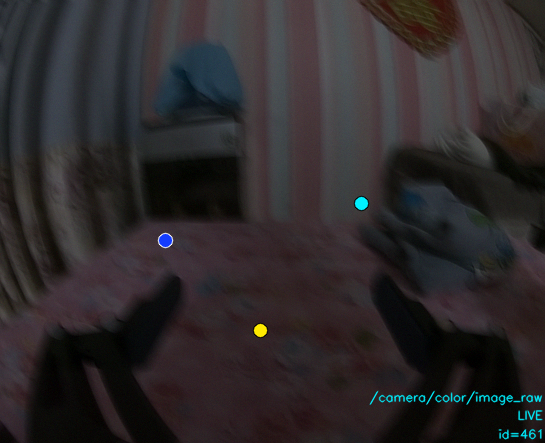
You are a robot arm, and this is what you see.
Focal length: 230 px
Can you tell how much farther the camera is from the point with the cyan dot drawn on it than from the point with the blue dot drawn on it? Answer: 57.7 centimeters.
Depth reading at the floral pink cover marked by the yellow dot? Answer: 22.9 centimeters.
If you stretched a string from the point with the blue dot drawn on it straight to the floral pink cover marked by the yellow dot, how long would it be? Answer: 32.9 centimeters.
